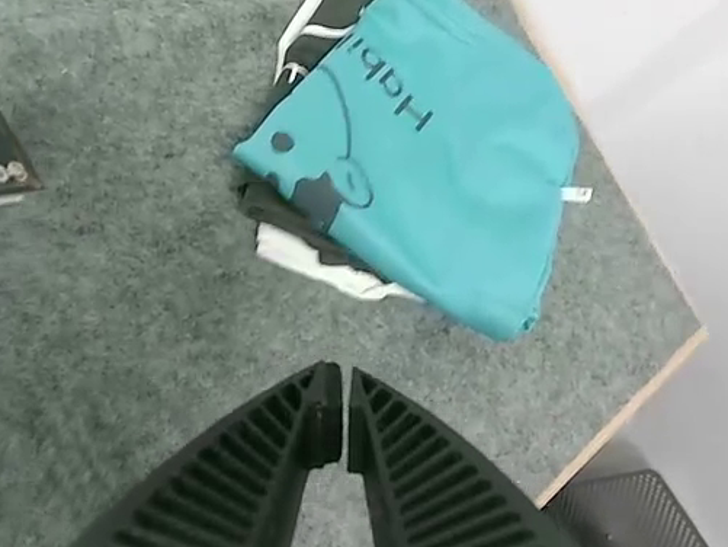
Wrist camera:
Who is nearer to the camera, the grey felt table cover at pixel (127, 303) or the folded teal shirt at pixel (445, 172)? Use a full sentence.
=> For the grey felt table cover at pixel (127, 303) versus the folded teal shirt at pixel (445, 172), closer to the camera is the grey felt table cover.
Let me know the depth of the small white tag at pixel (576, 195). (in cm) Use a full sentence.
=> Seen from the camera, the small white tag at pixel (576, 195) lies at a depth of 32.3 centimetres.
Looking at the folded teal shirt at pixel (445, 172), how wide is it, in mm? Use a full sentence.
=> The span of the folded teal shirt at pixel (445, 172) from edge to edge is 143 millimetres.
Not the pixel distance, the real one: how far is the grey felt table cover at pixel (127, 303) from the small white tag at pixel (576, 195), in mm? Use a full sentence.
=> The distance of the grey felt table cover at pixel (127, 303) from the small white tag at pixel (576, 195) is about 213 millimetres.
